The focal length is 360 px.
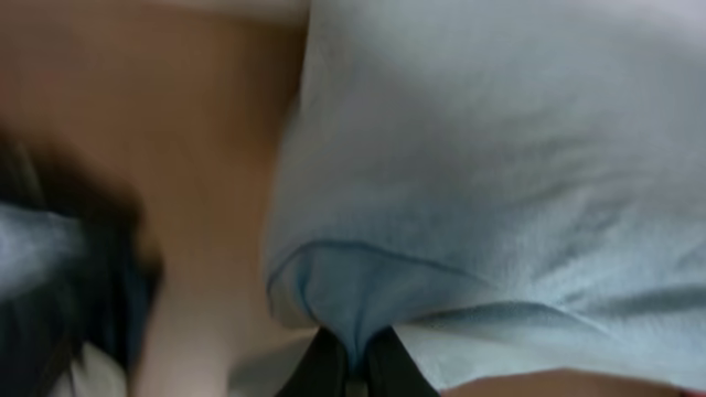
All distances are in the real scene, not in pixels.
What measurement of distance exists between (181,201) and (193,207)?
0.015m

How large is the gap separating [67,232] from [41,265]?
35 mm

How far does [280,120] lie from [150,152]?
150 mm

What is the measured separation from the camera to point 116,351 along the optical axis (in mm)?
341

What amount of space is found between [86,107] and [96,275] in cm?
18.6

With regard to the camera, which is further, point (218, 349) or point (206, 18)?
point (206, 18)

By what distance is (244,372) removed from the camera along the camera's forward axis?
398 millimetres

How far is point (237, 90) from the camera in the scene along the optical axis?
430 millimetres

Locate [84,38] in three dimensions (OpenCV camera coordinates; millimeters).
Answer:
(-303, -180, 396)

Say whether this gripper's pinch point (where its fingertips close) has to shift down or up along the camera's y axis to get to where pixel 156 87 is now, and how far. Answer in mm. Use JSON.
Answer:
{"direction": "up", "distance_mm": 162}

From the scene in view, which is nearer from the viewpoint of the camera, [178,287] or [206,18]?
[178,287]

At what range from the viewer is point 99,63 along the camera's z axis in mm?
397

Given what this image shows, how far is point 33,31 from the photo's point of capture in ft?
1.262

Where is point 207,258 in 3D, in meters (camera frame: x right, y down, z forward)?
(-0.166, 0.067, 0.402)

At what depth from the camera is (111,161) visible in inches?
15.32

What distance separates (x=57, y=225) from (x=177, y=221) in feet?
0.340

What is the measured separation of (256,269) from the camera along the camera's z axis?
0.413 m

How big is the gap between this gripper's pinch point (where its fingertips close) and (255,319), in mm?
348

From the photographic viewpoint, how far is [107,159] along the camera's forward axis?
0.389 meters

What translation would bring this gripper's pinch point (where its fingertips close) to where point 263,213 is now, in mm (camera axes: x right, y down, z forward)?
(-108, -17, 327)

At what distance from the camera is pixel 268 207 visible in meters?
0.424

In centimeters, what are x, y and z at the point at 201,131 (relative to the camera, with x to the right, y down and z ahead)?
(-17.9, -7.9, 41.5)

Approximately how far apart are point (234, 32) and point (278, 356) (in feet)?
1.282

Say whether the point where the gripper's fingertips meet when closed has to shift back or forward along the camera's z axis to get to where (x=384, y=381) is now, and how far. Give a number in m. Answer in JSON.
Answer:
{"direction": "back", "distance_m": 0.037}
